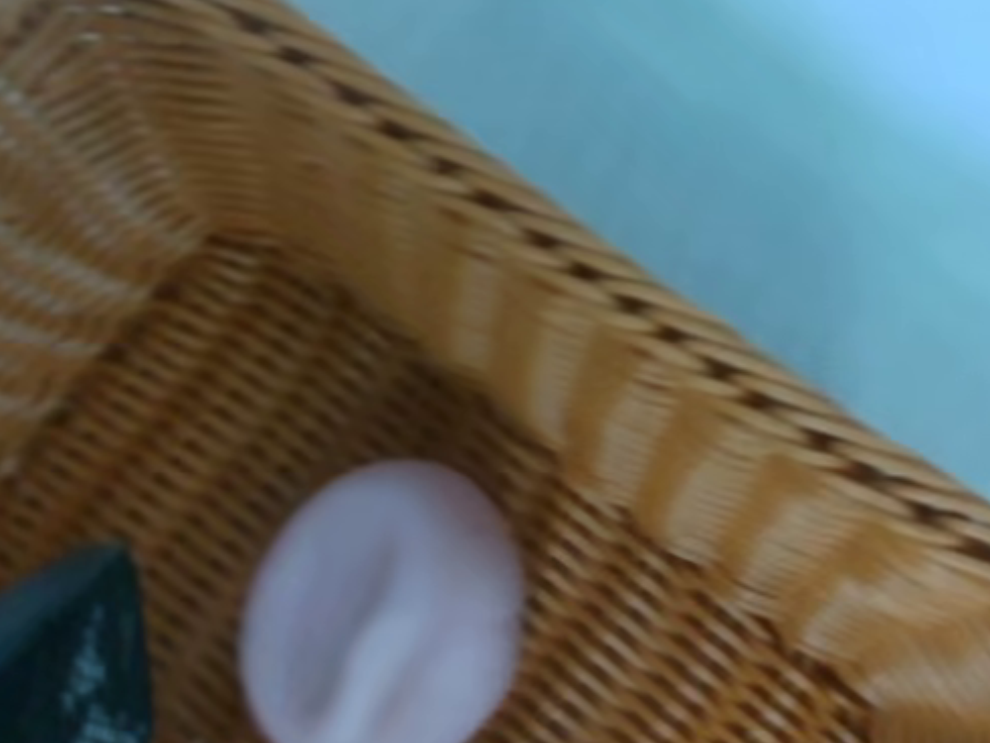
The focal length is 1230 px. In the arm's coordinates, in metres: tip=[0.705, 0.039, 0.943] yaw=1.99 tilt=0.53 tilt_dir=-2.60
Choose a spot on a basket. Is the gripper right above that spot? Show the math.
Basket: at (530, 291)
Going straight down, the gripper lands at: (613, 531)
Error right in the image: about -0.016 m
Error up in the image: about 0.051 m
Image right, in the arm's axes = (cos(yaw), sin(yaw)) = (cos(1.99), sin(1.99)) = (-0.407, 0.913)
Image up, in the arm's axes = (-sin(yaw), cos(yaw)) = (-0.913, -0.407)
Move = error right * image right + error up * image up = -0.016 * (-0.407, 0.913) + 0.051 * (-0.913, -0.407) = (-0.040, -0.035) m
Target = tip + move = (0.705, 0.039) + (-0.040, -0.035) = (0.665, 0.004) m
Distance to move = sqrt((-0.040)^2 + (-0.035)^2) = 0.053 m
Lined up (within 0.02 m)? 0.053 >= 0.02, so no
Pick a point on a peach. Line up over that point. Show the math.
Peach: at (382, 645)
Going straight down, the gripper lands at: (613, 531)
Error right in the image: about -0.051 m
Error up in the image: about -0.022 m
Image right, in the arm's axes = (cos(yaw), sin(yaw)) = (cos(1.99), sin(1.99)) = (-0.407, 0.913)
Image up, in the arm's axes = (-sin(yaw), cos(yaw)) = (-0.913, -0.407)
Move = error right * image right + error up * image up = -0.051 * (-0.407, 0.913) + (-0.022) * (-0.913, -0.407) = (0.041, -0.038) m
Target = tip + move = (0.705, 0.039) + (0.041, -0.038) = (0.746, 0.001) m
Distance to move = sqrt(0.041^2 + (-0.038)^2) = 0.056 m
Lined up already (within 0.02 m)? 0.056 >= 0.02, so no
